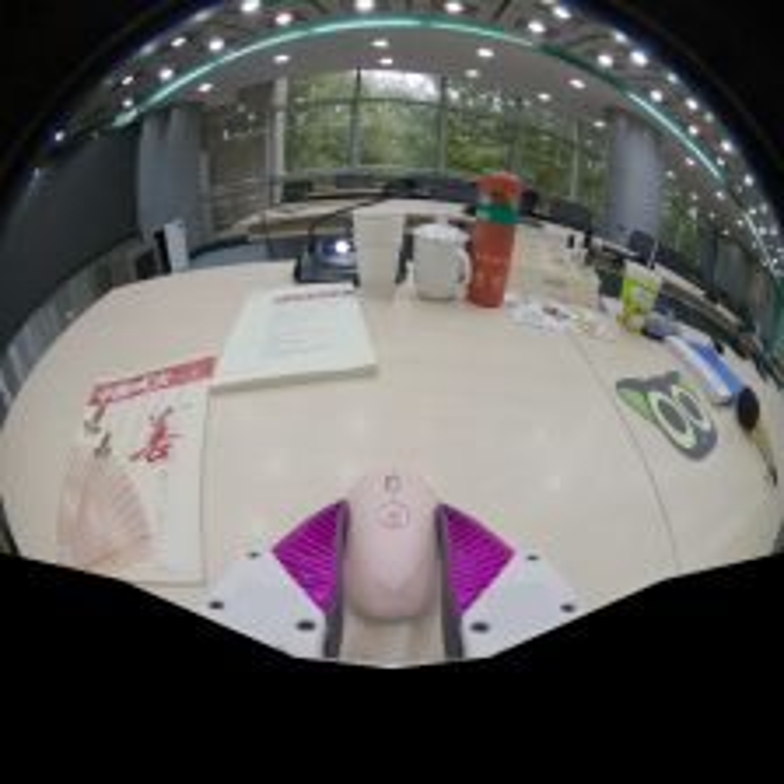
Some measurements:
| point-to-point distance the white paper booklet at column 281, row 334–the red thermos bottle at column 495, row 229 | 13 inches. |
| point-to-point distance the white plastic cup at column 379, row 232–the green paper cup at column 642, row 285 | 18 inches. |
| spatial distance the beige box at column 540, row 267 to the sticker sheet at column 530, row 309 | 5 inches. |
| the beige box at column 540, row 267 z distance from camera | 21 inches. |
